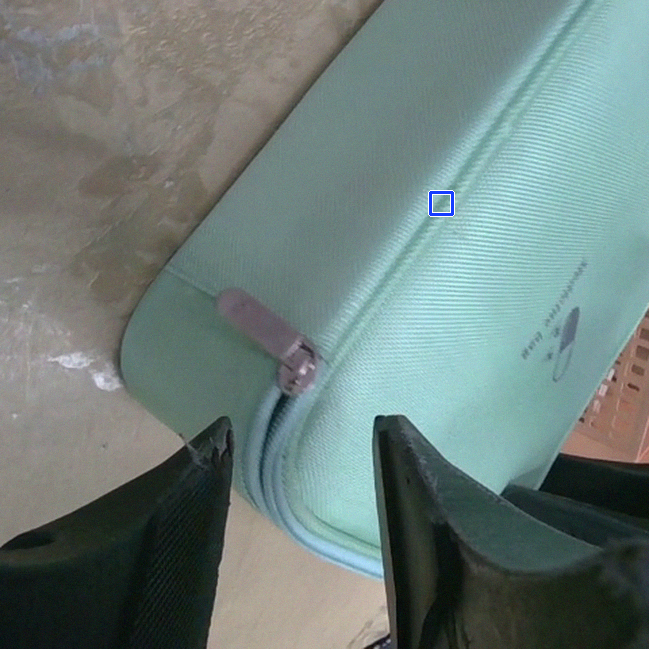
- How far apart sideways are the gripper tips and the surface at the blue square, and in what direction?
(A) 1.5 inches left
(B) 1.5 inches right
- B
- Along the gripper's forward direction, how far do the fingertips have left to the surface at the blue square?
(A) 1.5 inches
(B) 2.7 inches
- B
